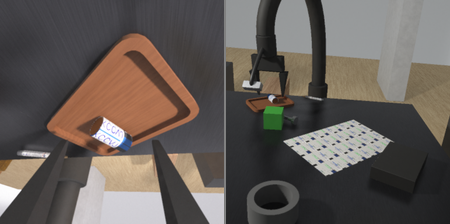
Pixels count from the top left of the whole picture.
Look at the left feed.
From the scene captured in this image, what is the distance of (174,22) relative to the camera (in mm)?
78

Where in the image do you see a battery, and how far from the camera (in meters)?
(111,134), 0.137 meters

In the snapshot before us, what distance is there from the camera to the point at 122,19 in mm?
81

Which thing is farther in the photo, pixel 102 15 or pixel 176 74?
pixel 176 74

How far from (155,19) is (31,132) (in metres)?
0.22

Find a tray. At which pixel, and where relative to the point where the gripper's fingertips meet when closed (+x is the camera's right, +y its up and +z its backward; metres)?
(125, 97), offset (0.016, 0.046, 0.005)

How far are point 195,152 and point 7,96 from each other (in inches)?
10.99

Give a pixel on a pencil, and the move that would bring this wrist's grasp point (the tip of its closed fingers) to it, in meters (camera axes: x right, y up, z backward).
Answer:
[34, 154], offset (-0.144, -0.050, -0.112)

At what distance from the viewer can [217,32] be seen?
0.08 meters

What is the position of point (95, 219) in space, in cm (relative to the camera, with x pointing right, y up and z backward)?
(-28.3, -192.8, -217.8)

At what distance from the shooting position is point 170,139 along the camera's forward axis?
6.85 inches

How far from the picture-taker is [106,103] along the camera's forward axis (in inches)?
5.22

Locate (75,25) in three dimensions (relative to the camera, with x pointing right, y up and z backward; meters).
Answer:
(-0.025, 0.061, -0.087)

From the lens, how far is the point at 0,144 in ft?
0.79

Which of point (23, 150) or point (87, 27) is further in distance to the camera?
point (23, 150)

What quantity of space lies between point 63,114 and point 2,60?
0.07 m

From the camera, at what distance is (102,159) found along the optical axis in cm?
213.3

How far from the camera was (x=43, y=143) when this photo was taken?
220 mm

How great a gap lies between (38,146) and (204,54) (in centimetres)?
27.3
